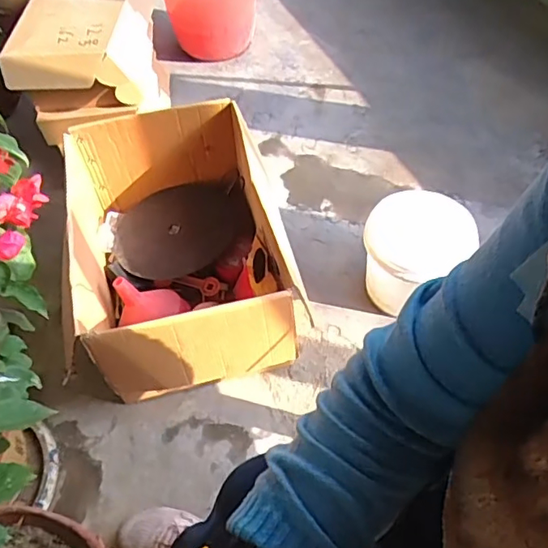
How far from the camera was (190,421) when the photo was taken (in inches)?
41.97

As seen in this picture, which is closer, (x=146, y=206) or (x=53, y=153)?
(x=146, y=206)

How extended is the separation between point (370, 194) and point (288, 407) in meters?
0.57

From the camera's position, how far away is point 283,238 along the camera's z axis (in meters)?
1.29

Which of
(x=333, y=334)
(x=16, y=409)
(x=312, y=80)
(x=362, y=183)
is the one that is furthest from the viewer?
(x=312, y=80)

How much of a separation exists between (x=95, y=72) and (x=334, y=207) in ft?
2.07

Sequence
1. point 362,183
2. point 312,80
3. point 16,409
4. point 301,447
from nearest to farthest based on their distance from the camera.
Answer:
point 301,447
point 16,409
point 362,183
point 312,80

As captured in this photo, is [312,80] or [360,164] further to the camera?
[312,80]

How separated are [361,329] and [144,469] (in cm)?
50.9

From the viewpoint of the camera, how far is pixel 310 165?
142.0 cm

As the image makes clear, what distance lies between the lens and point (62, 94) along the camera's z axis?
129.9cm

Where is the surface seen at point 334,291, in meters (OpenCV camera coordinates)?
(0.131, 0.038, 1.191)

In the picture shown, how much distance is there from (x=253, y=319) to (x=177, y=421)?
316 mm

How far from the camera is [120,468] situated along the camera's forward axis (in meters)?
1.03

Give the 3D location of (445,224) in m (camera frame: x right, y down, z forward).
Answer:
(0.331, -0.096, 1.056)

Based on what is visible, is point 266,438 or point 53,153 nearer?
point 266,438

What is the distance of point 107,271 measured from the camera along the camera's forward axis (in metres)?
1.18

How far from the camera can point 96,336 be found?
0.86 m

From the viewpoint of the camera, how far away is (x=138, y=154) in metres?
1.25

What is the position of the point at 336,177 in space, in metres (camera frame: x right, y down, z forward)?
(0.159, -0.246, 1.389)

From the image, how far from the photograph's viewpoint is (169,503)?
0.99m

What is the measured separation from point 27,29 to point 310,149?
0.73 metres

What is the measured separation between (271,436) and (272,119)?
3.014 feet
